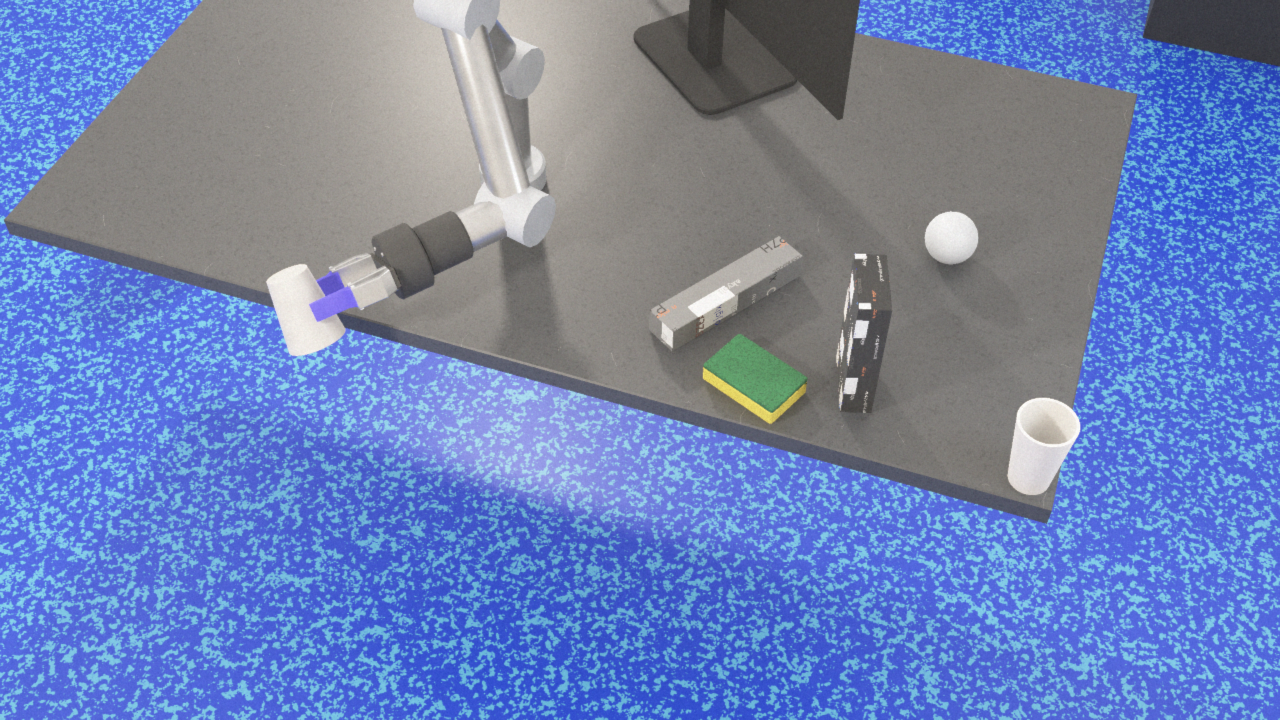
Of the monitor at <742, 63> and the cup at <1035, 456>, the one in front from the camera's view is the cup.
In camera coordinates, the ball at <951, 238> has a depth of one hundred eighty-seven centimetres.
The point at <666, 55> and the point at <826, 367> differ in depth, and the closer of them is the point at <826, 367>.
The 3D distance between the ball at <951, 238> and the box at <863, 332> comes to twenty-nine centimetres.
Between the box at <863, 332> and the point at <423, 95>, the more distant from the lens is the point at <423, 95>.
